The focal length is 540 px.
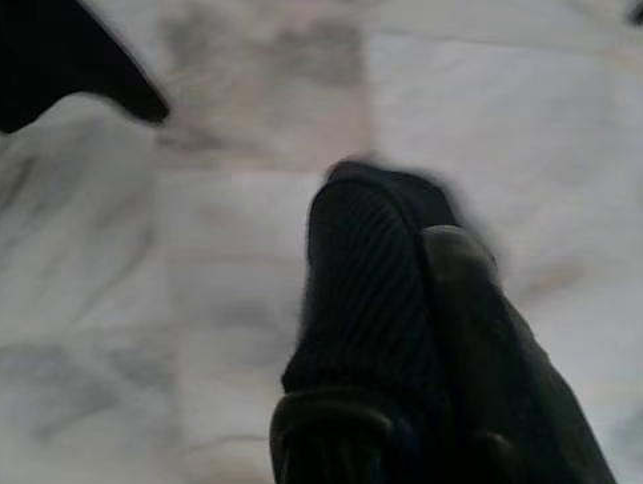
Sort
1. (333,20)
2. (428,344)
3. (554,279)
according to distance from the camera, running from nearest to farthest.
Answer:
(428,344) < (554,279) < (333,20)

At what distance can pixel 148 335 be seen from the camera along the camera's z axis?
2.390 ft

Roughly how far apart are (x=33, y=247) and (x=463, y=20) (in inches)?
28.01

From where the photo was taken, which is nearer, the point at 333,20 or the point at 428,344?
the point at 428,344

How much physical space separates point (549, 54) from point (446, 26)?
0.499 feet

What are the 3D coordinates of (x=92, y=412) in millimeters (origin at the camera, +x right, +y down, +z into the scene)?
(-304, 225, 719)

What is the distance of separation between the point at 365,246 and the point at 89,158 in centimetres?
80.8

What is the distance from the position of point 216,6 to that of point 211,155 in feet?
0.815

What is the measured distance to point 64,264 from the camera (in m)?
0.760

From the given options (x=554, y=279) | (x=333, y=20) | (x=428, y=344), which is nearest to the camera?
(x=428, y=344)

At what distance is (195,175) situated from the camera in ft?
2.519

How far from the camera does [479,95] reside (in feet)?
2.459

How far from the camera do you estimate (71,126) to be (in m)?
0.803

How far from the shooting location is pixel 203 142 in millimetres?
776

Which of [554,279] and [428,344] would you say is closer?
[428,344]

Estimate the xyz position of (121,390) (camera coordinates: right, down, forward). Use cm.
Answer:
(-26.5, 19.5, 71.8)

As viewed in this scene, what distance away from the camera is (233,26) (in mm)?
804

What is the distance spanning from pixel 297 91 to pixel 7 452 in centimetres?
63.4

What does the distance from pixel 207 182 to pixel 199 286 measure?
0.489ft

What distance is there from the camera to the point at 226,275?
735 millimetres

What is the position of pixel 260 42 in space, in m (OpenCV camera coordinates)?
(-0.093, -0.304, 0.794)

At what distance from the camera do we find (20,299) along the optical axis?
757 millimetres
